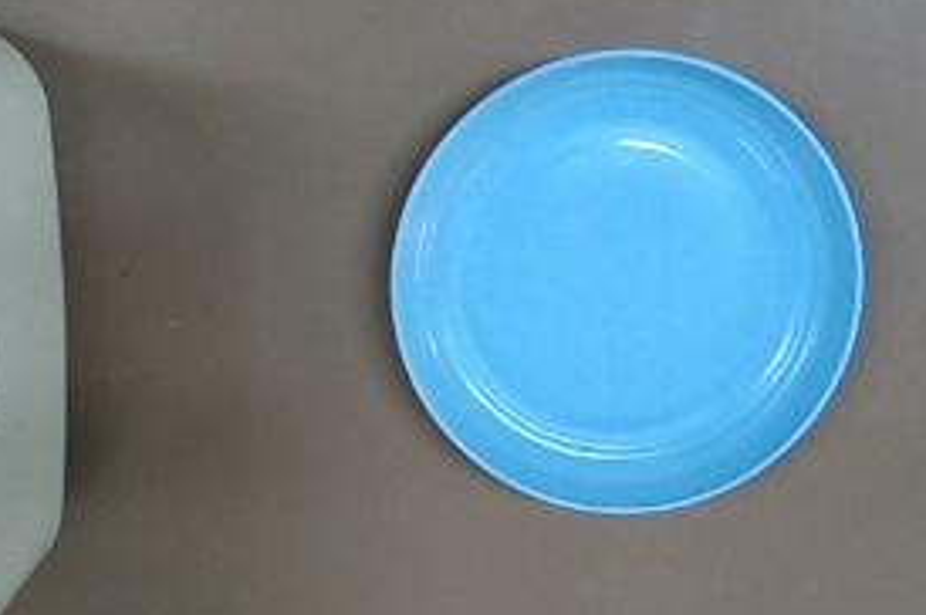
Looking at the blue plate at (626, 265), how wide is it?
199 millimeters, roughly.
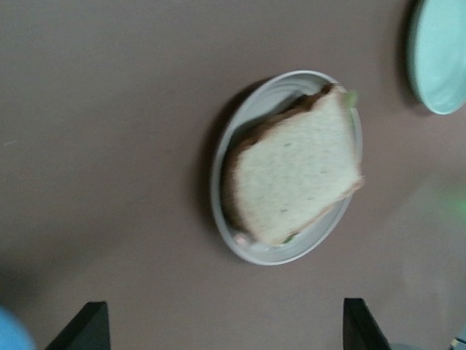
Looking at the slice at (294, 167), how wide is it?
149 millimeters, roughly.
